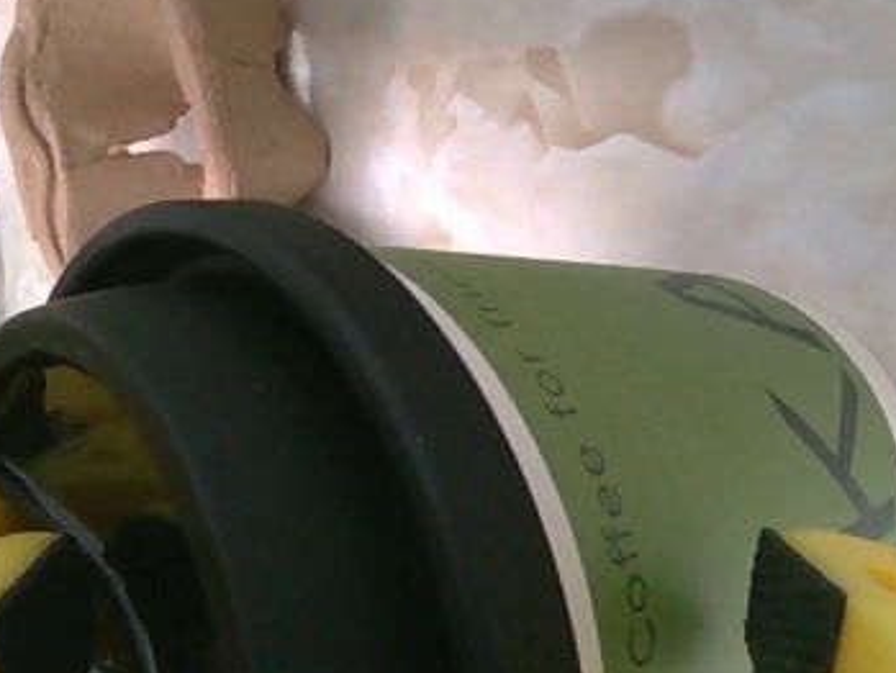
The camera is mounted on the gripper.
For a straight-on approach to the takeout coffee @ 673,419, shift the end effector 2.8 centimeters to the right and 0.3 centimeters up.
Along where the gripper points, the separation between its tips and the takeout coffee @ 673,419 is 2.0 centimeters.
